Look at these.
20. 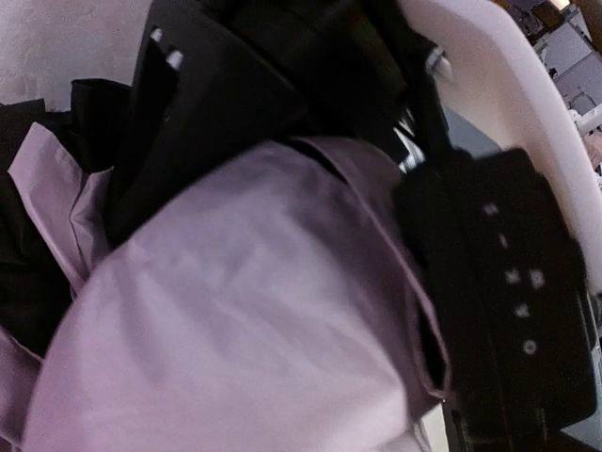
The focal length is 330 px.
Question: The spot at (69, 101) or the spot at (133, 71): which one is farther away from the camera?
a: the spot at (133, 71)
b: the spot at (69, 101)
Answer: a

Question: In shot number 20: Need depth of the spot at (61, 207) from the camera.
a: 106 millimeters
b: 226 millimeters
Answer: a

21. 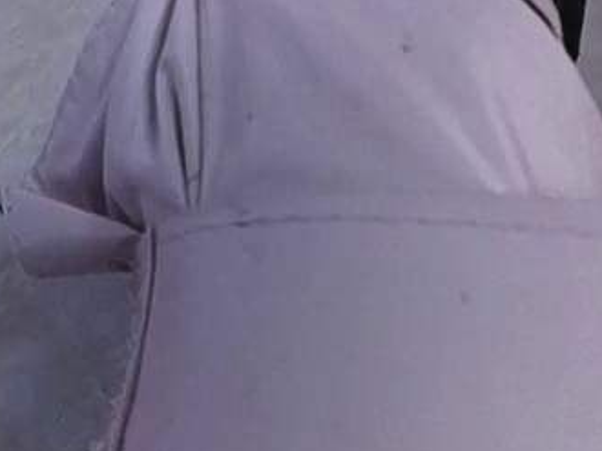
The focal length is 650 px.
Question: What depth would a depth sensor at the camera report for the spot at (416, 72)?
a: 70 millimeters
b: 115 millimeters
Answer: a

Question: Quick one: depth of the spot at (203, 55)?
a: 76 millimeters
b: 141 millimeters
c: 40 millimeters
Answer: a

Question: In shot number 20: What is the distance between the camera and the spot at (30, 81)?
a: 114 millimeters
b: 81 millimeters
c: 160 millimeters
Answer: a

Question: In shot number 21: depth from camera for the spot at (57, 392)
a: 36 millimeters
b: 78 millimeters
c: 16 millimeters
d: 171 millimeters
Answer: d

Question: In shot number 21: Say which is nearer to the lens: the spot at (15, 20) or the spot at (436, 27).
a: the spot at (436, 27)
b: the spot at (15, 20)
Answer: a

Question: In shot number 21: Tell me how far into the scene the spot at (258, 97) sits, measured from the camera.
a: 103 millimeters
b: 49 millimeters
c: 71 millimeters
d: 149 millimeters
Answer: c

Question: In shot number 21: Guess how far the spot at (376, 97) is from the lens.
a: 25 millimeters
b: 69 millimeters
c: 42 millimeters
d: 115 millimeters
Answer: b

